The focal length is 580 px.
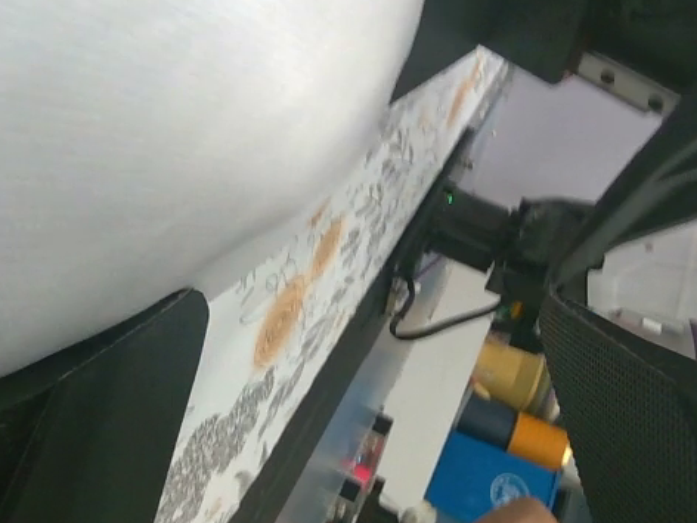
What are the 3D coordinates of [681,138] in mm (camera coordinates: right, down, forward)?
(87, -32, 145)

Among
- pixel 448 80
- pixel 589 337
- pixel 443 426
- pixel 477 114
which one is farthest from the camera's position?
pixel 443 426

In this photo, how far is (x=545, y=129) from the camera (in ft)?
2.396

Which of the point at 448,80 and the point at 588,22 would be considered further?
the point at 448,80

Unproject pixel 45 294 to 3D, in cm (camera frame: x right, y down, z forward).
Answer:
(-4.8, 0.5, 9.4)

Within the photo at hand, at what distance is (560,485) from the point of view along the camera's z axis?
8.789 feet

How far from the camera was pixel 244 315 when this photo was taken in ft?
0.668

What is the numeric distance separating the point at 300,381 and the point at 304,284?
0.086 m

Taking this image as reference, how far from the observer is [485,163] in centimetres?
79.9

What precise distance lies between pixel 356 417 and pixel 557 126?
1.431 feet

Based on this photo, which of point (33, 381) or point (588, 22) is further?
point (588, 22)

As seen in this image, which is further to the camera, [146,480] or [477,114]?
[477,114]

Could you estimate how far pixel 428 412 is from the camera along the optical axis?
8.960ft

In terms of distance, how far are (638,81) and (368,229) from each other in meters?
0.161

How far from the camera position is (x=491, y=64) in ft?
1.651

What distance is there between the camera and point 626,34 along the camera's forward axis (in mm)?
203

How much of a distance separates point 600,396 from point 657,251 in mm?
358

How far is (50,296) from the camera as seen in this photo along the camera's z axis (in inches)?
3.73

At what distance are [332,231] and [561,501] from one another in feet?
9.198

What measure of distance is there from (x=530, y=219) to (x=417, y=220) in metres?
0.095

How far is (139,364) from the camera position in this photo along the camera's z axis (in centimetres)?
11.3

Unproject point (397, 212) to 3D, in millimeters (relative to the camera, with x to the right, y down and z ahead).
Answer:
(33, -33, 383)

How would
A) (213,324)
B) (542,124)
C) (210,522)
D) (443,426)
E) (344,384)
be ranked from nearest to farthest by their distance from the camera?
(213,324)
(210,522)
(344,384)
(542,124)
(443,426)
